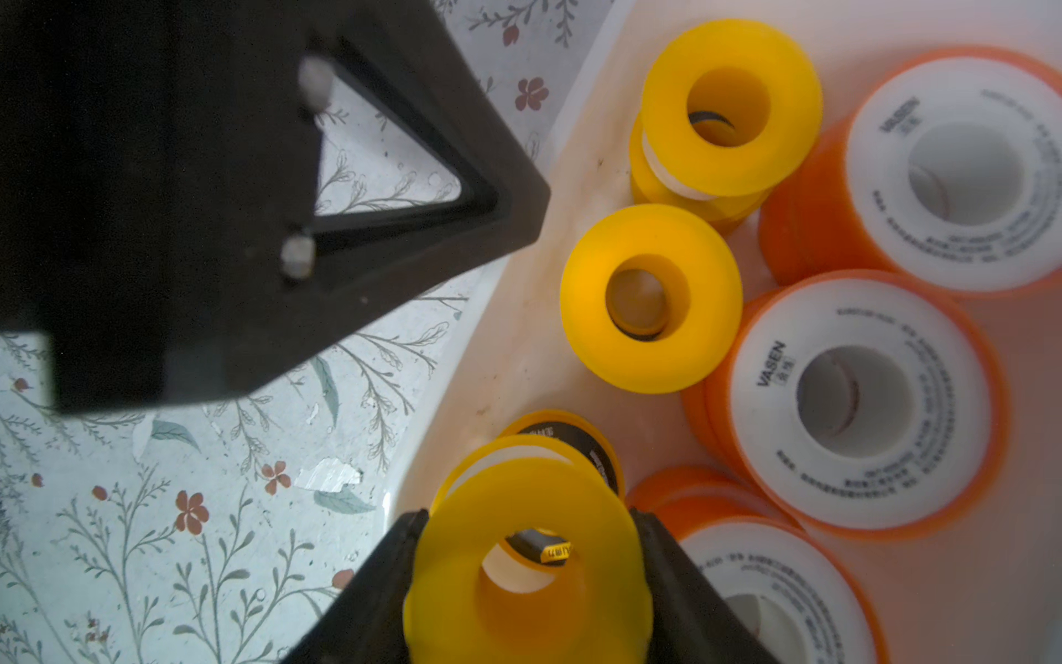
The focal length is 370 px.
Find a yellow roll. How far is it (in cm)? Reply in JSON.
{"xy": [654, 238], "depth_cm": 12.2}
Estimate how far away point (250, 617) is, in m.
0.173
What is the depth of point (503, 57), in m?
0.186
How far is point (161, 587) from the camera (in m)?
0.178
